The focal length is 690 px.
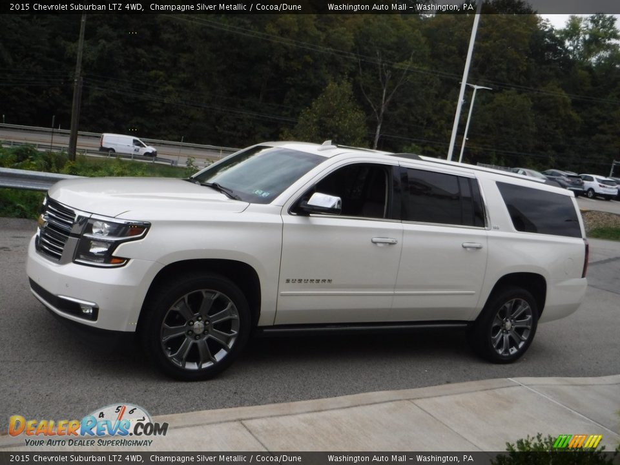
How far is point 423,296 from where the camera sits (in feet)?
20.7

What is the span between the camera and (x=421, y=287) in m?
6.27

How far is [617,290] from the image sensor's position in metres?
13.0

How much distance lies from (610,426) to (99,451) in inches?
160

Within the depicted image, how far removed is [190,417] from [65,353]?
161 centimetres

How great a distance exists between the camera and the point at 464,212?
259 inches

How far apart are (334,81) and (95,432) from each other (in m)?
69.8

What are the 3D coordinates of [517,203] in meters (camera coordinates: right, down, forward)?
(2.11, -0.29, 7.00)

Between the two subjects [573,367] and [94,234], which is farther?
[573,367]

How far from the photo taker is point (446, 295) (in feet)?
21.1

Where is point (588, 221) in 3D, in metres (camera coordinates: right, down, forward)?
(10.81, -0.41, 26.83)

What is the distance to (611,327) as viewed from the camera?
959 centimetres

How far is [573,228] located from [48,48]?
6643 centimetres

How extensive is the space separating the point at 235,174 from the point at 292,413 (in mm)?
2410

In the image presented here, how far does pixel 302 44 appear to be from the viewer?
2820 inches

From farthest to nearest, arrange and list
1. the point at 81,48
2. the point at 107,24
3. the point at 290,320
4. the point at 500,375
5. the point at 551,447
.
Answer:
the point at 107,24 > the point at 81,48 > the point at 500,375 > the point at 290,320 > the point at 551,447

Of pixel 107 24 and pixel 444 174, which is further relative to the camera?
pixel 107 24

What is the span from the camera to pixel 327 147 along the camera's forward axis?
6.35 m

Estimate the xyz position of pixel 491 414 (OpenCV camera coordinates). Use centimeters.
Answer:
(142, 142, 540)

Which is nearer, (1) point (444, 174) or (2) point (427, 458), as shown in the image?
(2) point (427, 458)

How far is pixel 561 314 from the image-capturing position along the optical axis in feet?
24.4

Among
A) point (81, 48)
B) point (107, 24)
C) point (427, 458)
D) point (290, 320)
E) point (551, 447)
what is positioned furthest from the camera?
point (107, 24)

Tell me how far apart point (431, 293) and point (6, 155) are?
1141 centimetres
